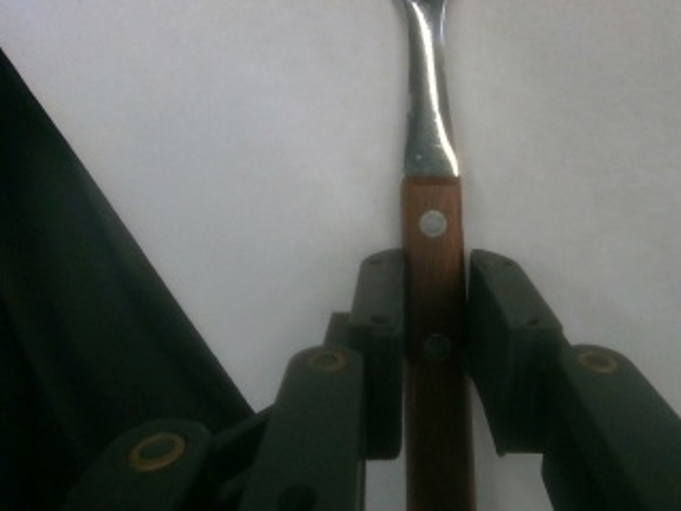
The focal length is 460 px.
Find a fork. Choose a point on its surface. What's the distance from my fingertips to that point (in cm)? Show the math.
Where the fingertips would meet: pixel (431, 282), depth ≈ 11.2 cm
Fork: pixel (430, 265), depth ≈ 8.7 cm
Ahead = object depth - fingertip depth = 8.7 - 11.2 = -2.5 cm
Right of the fingertips ≈ -0.2 cm
Down from the fingertips ≈ -0.5 cm
Straight-line distance = √(ahead² + right² + down²) = √((-2.5)² + (-0.2)² + (-0.5)²) = 2.6 cm
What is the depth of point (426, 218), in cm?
8.7
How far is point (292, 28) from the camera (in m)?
0.11
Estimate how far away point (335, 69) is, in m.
0.11
